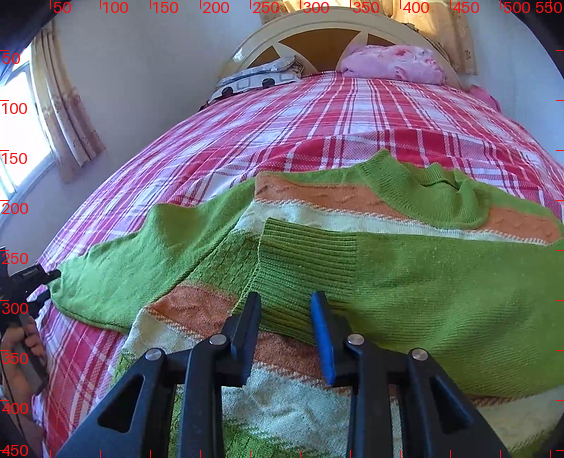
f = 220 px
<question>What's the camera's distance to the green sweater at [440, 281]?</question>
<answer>10.3cm</answer>
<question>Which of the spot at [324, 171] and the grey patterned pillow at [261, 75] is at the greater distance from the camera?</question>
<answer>The grey patterned pillow at [261, 75]</answer>
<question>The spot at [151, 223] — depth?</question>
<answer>20.3cm</answer>
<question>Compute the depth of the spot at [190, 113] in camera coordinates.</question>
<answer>164.1cm</answer>
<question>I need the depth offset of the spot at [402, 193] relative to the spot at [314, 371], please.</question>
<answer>6.7cm</answer>
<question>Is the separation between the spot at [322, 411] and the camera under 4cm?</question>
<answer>No</answer>
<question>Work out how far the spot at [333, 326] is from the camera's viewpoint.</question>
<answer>8.6cm</answer>
